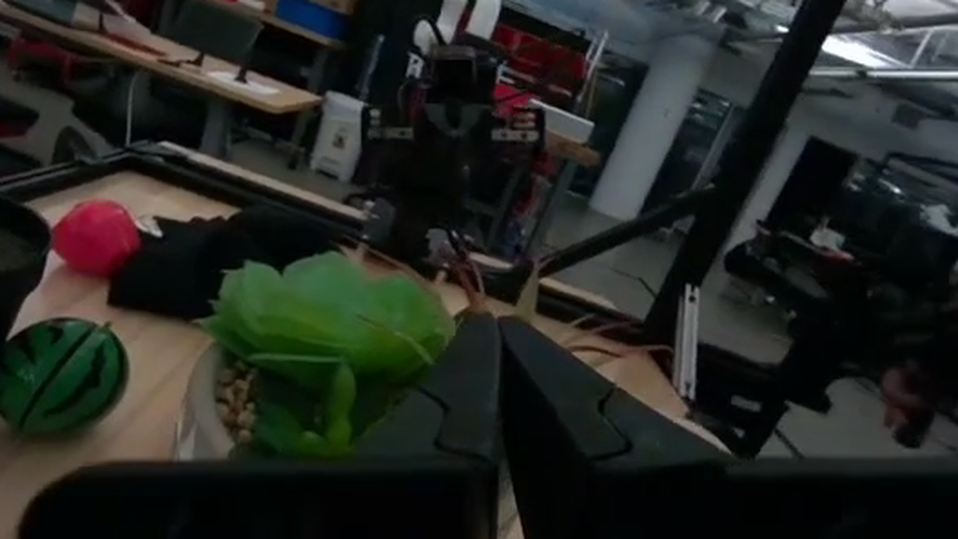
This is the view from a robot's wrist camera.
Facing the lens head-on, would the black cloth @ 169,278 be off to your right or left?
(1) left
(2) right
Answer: 2
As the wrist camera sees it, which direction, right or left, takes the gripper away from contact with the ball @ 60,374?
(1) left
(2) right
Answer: 2
